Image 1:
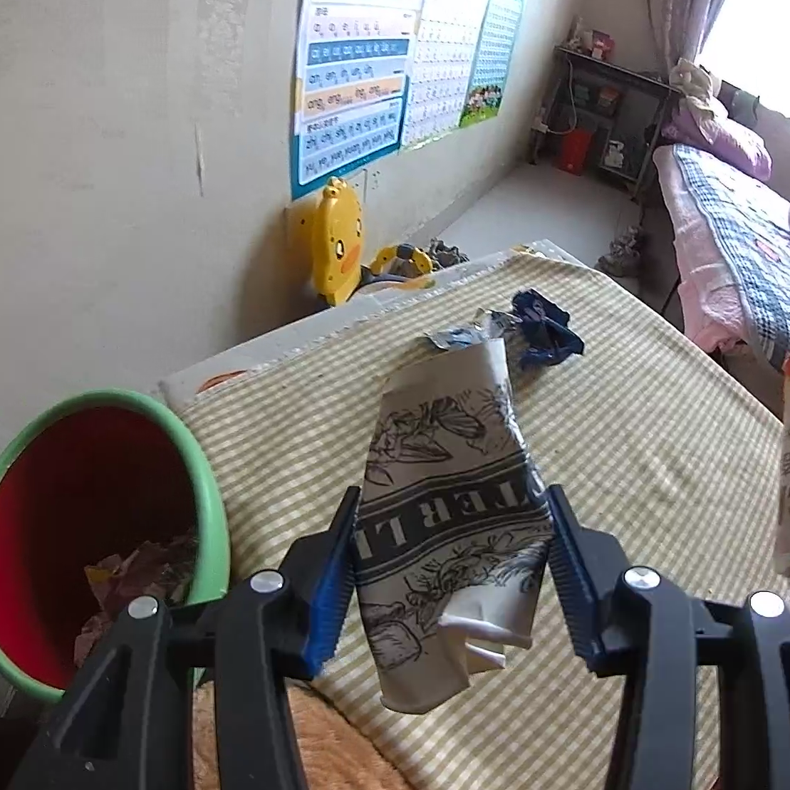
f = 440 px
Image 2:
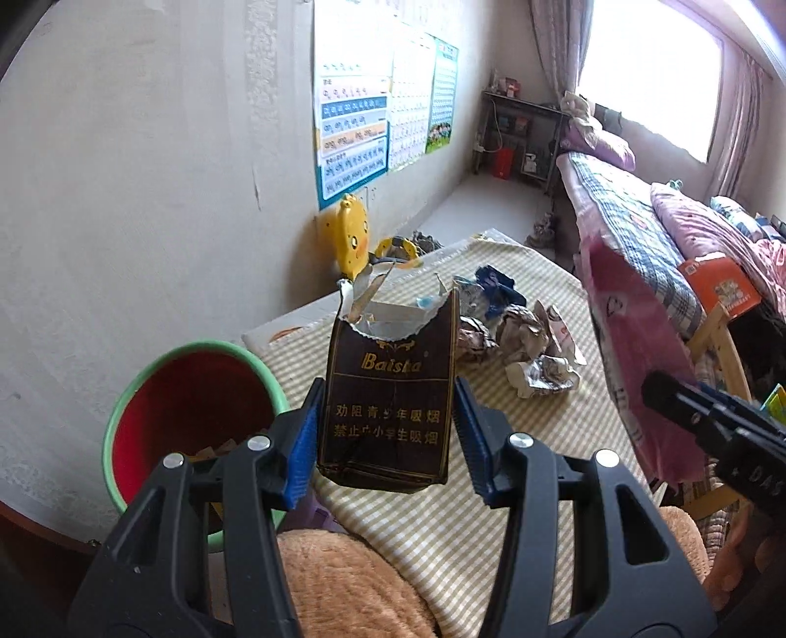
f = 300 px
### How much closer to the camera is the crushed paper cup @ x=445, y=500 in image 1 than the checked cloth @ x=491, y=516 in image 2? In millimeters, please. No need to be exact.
128

